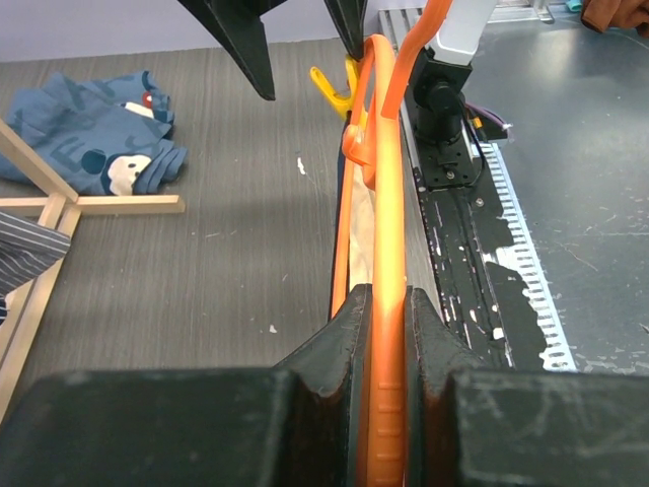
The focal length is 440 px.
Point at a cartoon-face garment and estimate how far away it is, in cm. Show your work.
Pixel: (120, 167)
Opposite edges: (113, 194), (116, 154)
Apparent size = √((116 - 113)² + (194 - 154)²) = 40 px
Physical size ≈ 5.2 cm
Depth = focal length · physical size / apparent size = 440 · 5.2 / 40 = 57.2 cm
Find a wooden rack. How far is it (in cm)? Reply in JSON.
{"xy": [60, 207], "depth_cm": 52.1}
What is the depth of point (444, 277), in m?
0.525
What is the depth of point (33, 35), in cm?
72.7
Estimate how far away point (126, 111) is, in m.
0.607
